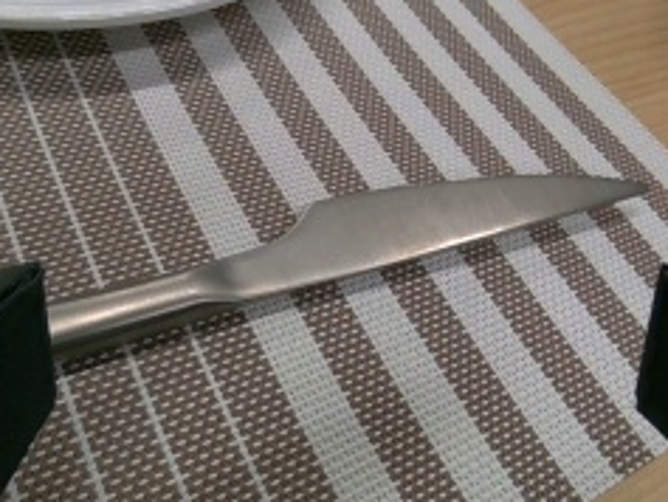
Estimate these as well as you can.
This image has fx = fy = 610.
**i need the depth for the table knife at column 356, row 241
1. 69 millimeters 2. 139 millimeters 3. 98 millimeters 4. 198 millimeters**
2.

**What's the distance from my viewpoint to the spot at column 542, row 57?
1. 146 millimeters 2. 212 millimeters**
2.

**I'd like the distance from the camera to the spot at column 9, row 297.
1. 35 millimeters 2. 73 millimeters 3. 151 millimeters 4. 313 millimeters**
2.

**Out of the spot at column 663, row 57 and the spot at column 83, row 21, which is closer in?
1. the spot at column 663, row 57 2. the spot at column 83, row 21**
2.

